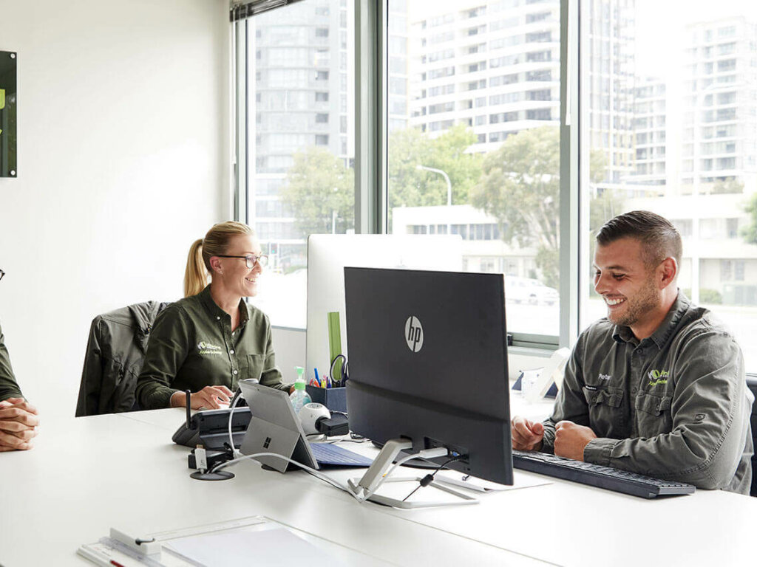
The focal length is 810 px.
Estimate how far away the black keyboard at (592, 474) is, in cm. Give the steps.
Edge pixels: (512, 456), (691, 494)
True size ≈ 37.5 cm
Size in pixels = sqrt((691 - 512)^2 + (494 - 456)^2) = 183 px
Depth = focal length * true size / size in pixels = 810 * 37.5 / 183 = 166.0 cm
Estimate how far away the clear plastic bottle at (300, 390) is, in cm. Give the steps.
Edge pixels: (300, 366), (297, 414)
True size ≈ 13.0 cm
Size in pixels = sqrt((300 - 297)^2 + (414 - 366)^2) = 48 px
Depth = focal length * true size / size in pixels = 810 * 13.0 / 48 = 219.4 cm
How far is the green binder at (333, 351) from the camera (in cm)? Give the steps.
Edge pixels: (333, 311), (336, 381)
True size ≈ 19.2 cm
Size in pixels = sqrt((336 - 333)^2 + (381 - 311)^2) = 70 px
Depth = focal length * true size / size in pixels = 810 * 19.2 / 70 = 222.2 cm
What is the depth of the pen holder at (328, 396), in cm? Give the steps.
Edge pixels: (306, 390), (346, 393)
True size ≈ 10.9 cm
Size in pixels = sqrt((346 - 306)^2 + (393 - 390)^2) = 40 px
Depth = focal length * true size / size in pixels = 810 * 10.9 / 40 = 220.7 cm
